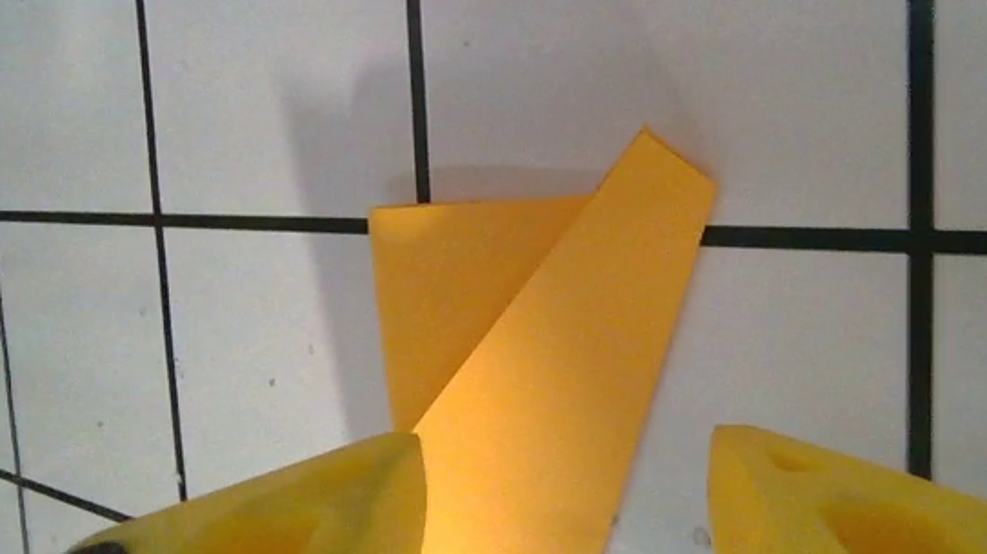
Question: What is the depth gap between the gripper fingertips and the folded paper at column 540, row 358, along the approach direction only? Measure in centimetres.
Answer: approximately 4.9 cm

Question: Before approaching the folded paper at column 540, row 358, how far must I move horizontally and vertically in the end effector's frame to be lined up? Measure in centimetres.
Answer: 0.4 cm to the left and 2.1 cm down

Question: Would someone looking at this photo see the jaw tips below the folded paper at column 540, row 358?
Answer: yes

